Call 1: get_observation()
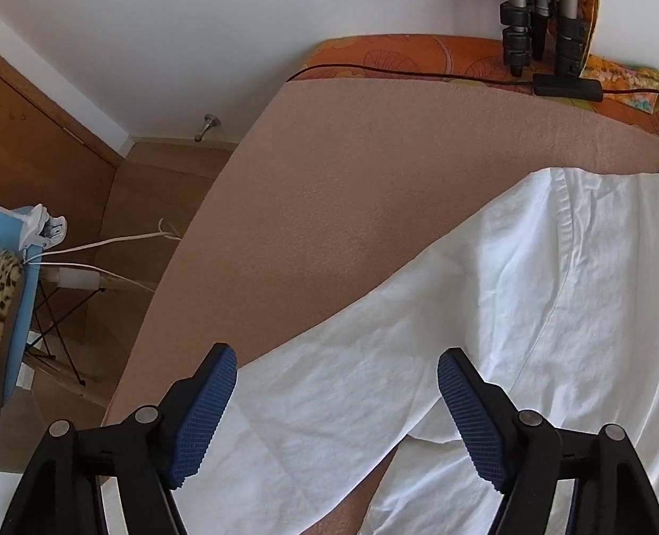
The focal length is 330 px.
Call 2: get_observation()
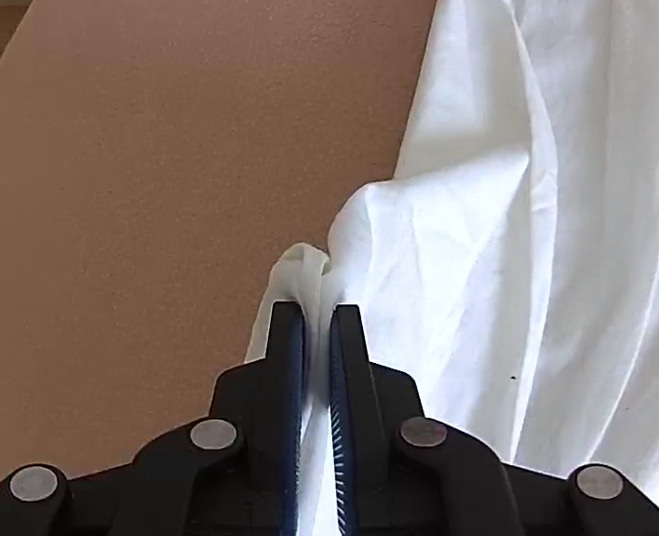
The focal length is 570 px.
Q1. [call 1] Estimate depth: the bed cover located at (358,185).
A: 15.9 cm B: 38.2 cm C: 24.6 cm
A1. C

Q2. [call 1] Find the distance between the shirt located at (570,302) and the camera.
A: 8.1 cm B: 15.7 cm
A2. B

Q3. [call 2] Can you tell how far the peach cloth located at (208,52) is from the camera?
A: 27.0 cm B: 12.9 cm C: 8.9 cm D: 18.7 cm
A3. A

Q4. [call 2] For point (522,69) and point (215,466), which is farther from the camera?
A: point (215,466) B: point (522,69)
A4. B

